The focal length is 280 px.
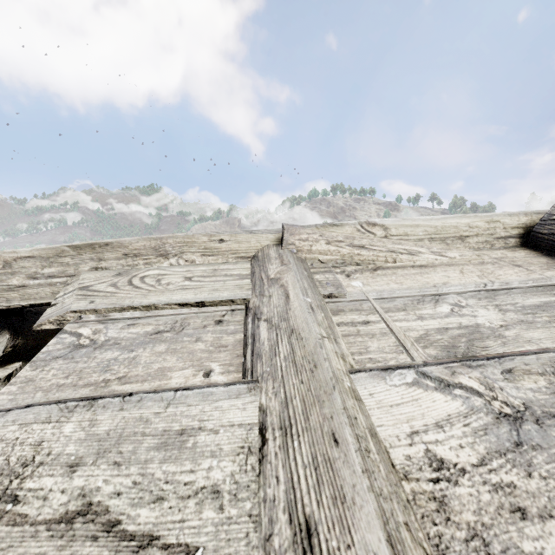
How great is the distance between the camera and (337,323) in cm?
134

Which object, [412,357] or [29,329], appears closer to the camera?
[412,357]

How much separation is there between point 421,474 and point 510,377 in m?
0.48

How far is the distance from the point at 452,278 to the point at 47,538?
1.97 metres

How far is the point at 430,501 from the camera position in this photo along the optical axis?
2.05 feet

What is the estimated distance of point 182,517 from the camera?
0.64 m

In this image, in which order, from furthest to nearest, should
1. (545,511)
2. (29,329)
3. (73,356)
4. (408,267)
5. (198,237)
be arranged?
(29,329) → (198,237) → (408,267) → (73,356) → (545,511)

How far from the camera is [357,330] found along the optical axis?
1278 mm

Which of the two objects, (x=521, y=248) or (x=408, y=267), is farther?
(x=521, y=248)

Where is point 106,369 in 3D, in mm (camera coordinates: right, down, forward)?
(-705, 380, 1142)

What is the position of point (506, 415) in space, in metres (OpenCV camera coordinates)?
(0.65, 0.39, 0.78)

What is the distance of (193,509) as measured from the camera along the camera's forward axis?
2.14 ft

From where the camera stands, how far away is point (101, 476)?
734 mm

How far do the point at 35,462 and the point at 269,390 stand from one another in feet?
2.24

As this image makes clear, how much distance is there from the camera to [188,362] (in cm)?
115

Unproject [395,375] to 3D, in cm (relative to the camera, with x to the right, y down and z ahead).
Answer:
(40, 33, 93)

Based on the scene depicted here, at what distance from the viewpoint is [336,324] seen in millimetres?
1308

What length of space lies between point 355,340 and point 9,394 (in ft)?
4.53

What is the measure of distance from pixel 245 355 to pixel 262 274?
599 millimetres

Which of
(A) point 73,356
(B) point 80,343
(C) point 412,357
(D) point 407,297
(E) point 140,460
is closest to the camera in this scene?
(E) point 140,460

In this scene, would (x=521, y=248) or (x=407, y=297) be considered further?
(x=521, y=248)

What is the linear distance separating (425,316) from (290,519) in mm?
1073

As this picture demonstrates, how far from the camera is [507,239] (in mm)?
2062
